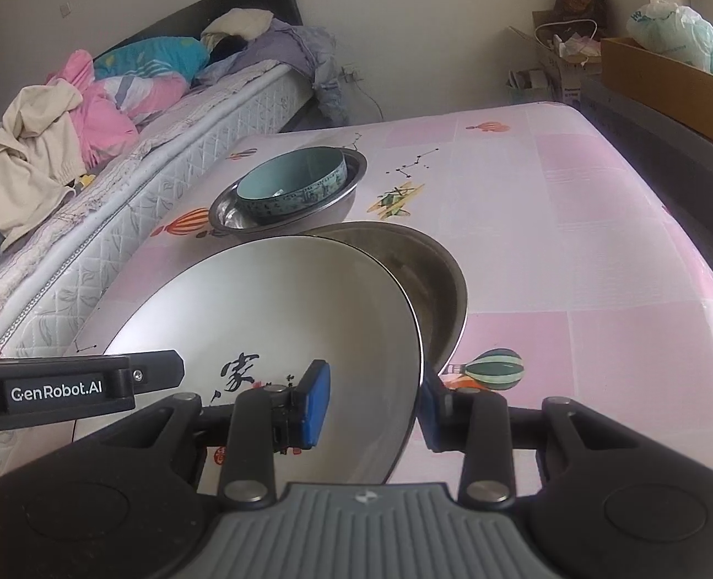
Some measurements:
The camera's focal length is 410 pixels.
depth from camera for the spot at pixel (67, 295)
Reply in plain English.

Somewhere near 62.5 cm.

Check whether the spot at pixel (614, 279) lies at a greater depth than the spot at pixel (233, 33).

no

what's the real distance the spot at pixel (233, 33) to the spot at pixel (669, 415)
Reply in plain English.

Roughly 196.0 cm.

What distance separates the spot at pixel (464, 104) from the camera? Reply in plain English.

About 175.8 cm.

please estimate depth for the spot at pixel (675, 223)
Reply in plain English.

About 28.4 cm from the camera.

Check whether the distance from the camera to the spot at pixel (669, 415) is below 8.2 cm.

no

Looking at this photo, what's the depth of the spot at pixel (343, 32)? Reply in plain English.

It's roughly 165.5 cm from the lens.

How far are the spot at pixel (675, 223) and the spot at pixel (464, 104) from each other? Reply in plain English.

Straight line: 169.7 cm.

